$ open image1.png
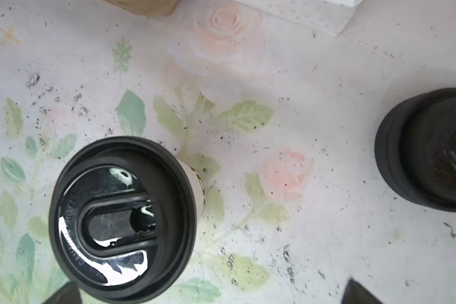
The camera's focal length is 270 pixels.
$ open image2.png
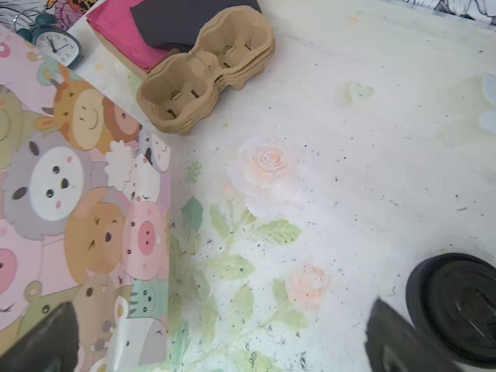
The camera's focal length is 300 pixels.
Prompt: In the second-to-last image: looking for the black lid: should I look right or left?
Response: left

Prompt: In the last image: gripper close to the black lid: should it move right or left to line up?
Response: right

